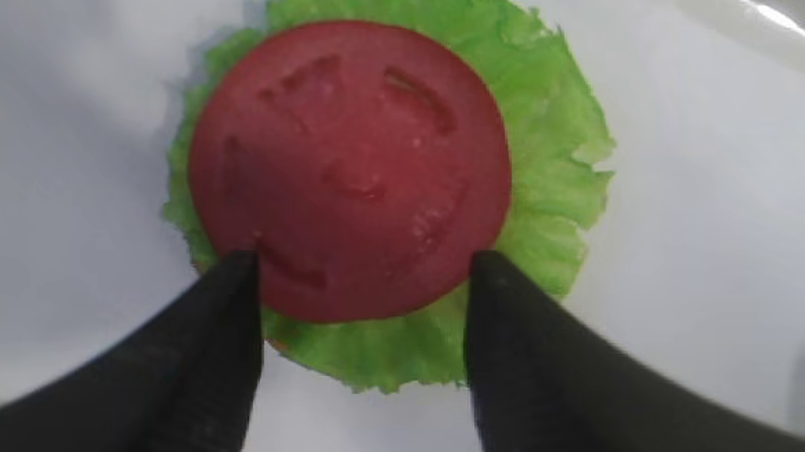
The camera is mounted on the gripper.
### gripper to the frilly bright green lettuce leaf: go left or go right?
right

### Going 2 in along the direction the fingers point: short of the frilly bright green lettuce leaf still?
yes

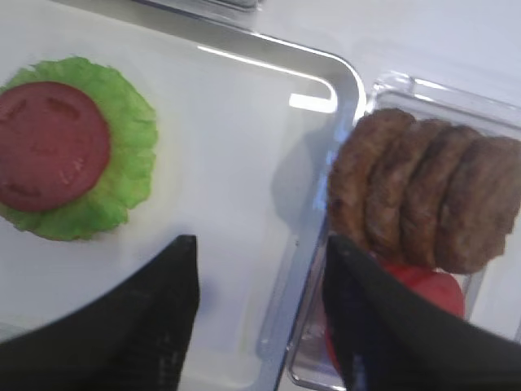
### gripper to the frilly bright green lettuce leaf: go left or go right?
left

### Going 2 in along the direction the fingers point: short of the round red tomato slice at x=54, y=138 still?
yes

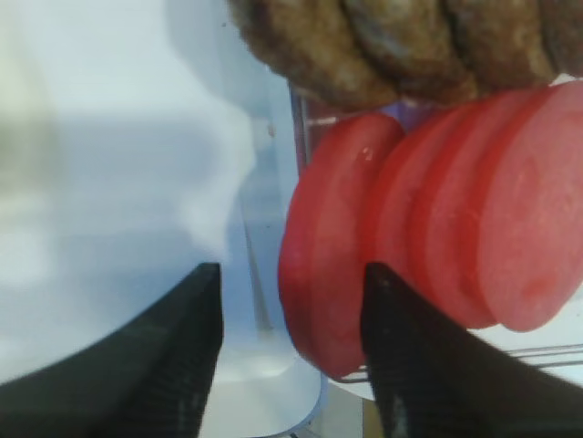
### gripper to the round red tomato slice at x=434, y=236: go left or go right?
right

